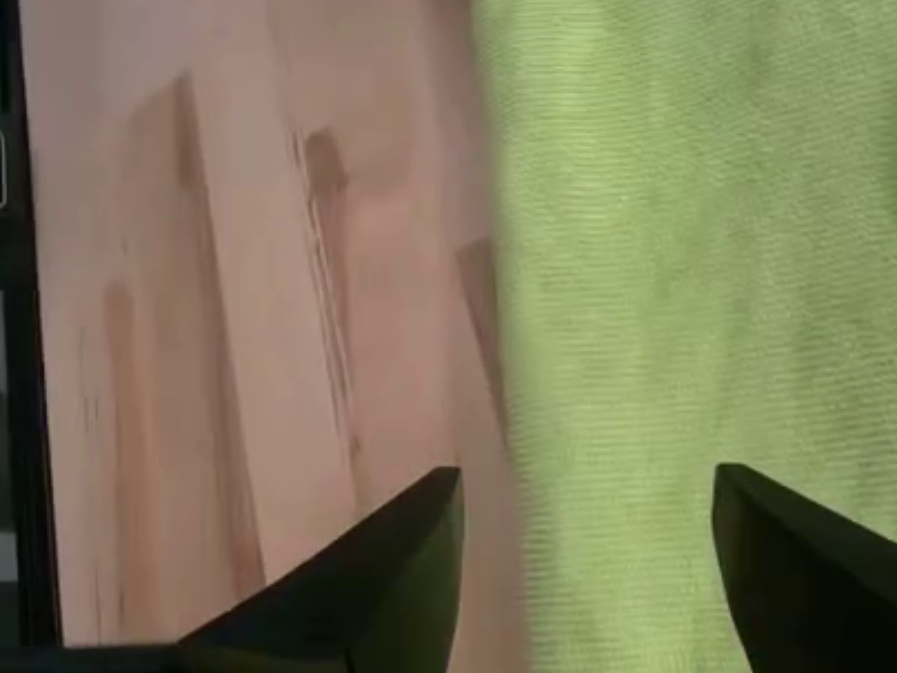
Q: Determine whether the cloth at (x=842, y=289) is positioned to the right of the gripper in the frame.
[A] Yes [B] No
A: [A]
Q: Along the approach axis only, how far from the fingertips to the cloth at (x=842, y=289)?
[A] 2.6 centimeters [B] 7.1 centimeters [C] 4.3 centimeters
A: [B]
